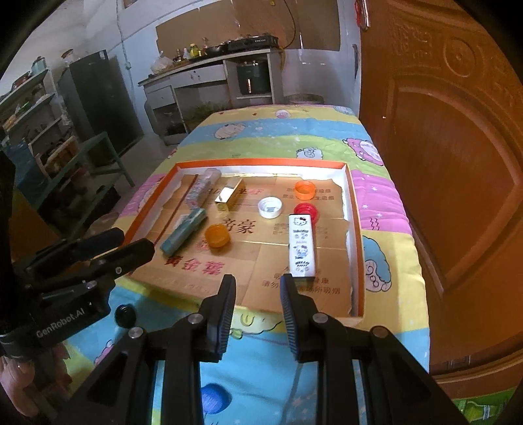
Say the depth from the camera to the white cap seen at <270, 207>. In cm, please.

25.8 cm

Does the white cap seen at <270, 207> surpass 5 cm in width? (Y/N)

N

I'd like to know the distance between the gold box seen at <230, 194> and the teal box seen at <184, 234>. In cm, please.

8.4 cm

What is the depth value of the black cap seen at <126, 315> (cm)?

18.9 cm

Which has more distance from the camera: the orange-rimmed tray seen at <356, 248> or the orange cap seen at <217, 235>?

the orange cap

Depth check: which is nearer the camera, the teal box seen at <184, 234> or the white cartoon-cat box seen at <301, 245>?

the white cartoon-cat box

